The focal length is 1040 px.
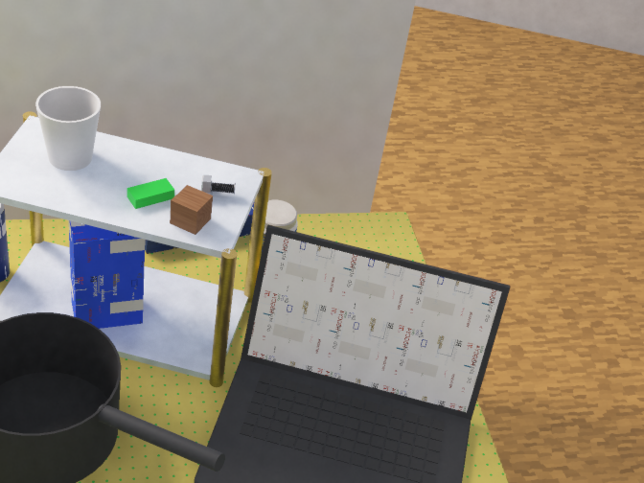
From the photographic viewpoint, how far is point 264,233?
1490mm

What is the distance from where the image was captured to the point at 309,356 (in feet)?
4.754

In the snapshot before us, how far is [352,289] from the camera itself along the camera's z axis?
1.406 meters

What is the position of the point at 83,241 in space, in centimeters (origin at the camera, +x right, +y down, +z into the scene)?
(-31.3, 0.1, 135.7)

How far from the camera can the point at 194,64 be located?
1747mm

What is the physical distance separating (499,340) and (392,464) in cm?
120.9

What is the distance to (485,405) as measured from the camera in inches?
93.03

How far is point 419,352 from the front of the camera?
1421mm

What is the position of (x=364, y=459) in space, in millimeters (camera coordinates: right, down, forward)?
(56, 286, 1364)

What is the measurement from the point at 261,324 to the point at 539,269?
1.455 m

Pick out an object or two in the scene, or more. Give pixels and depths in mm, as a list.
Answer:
- box (106, 276): 1410 mm
- laptop (355, 368): 1444 mm
- bolt (215, 185): 1355 mm
- pot (50, 395): 1383 mm

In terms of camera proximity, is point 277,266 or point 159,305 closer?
point 277,266

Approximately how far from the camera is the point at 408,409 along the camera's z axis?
4.723ft

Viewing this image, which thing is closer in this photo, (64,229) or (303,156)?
(64,229)

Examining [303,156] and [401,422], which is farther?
[303,156]

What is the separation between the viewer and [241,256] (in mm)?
1645

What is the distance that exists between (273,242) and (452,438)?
1.181 feet

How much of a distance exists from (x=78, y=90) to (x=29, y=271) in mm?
326
